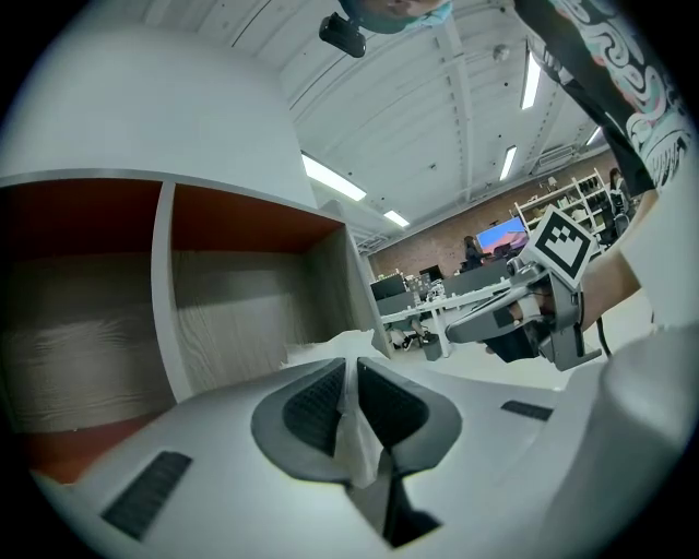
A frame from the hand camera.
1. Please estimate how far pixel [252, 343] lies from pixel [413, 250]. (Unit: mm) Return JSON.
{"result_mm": 4340}
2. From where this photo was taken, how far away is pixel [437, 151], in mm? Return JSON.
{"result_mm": 2085}
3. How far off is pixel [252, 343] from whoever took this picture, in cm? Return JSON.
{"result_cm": 21.7}
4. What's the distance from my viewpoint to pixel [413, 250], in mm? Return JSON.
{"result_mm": 4080}
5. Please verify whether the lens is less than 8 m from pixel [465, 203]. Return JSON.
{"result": true}
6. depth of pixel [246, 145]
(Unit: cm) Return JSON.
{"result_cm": 36.8}
